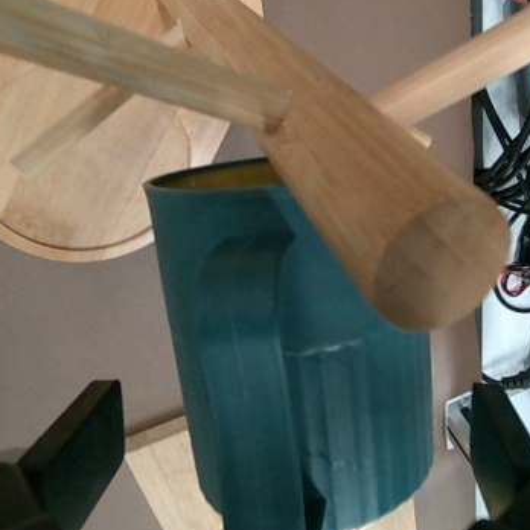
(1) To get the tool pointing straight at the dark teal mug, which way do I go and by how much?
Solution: right 0.4 centimetres / up 1.8 centimetres
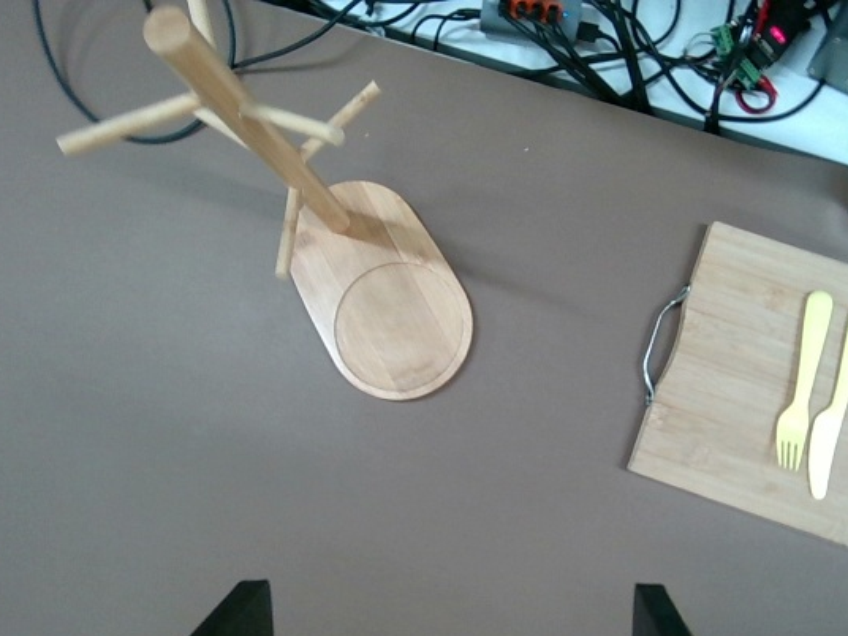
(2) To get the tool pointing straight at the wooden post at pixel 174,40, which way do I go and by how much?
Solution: left 14.5 centimetres / up 21.9 centimetres
